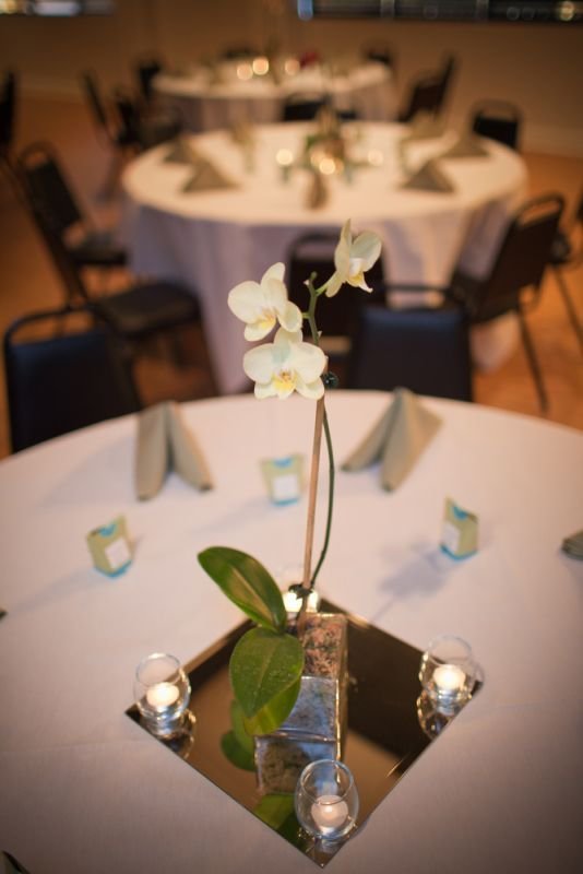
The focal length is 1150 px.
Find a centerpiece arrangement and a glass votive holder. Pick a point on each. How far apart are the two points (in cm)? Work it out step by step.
Centerpiece arrangement: pixel (277, 640), depth ≈ 106.8 cm
Glass votive holder: pixel (162, 694), depth ≈ 115.5 cm
Difference in the image plane ≈ 13.6 cm
Depth difference = 115.5 - 106.8 = 8.7 cm
Straight-line distance = √(difference in the image plane² + depth difference²) = √(13.6² + 8.7²) = 16.1 cm
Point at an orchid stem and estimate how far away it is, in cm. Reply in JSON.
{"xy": [317, 461], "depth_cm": 106.2}
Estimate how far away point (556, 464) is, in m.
1.49
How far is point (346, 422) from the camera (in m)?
1.63
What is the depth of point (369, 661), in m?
1.22
